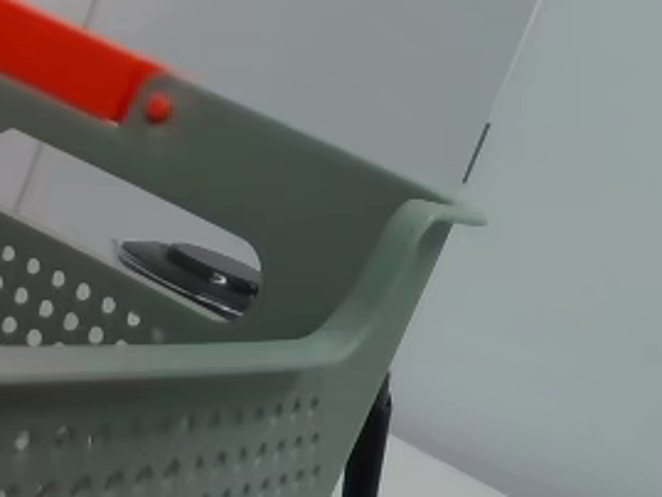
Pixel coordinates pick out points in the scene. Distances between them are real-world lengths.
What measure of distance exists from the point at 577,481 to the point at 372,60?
0.983 ft

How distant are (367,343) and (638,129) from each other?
59.2 centimetres

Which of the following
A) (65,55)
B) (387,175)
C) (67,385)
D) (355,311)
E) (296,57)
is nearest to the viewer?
(67,385)

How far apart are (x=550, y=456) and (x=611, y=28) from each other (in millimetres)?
268

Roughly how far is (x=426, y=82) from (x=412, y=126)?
0.03m

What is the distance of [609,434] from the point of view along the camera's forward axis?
2.984 feet

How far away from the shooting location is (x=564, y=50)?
924mm

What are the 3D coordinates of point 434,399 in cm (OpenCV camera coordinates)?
(6.6, 9.7, 95.2)

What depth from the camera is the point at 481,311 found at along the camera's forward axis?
94.1 centimetres

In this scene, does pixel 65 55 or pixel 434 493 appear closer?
pixel 65 55

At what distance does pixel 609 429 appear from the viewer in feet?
2.98

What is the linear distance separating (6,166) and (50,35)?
149 millimetres

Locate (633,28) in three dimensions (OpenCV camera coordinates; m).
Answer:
(0.185, -0.135, 0.908)

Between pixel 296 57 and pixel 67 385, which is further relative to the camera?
pixel 296 57

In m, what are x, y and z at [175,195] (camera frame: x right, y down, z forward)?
(-0.047, -0.016, 0.459)

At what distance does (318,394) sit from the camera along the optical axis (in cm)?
34.4

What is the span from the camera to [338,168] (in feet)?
1.42

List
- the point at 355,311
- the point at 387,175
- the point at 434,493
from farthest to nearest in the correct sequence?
1. the point at 434,493
2. the point at 387,175
3. the point at 355,311

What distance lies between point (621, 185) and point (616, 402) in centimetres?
13.3

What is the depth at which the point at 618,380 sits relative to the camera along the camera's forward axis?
0.91 m

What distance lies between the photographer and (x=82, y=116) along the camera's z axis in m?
0.47

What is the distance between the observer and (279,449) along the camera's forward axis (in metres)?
0.34

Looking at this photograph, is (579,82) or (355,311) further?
(579,82)
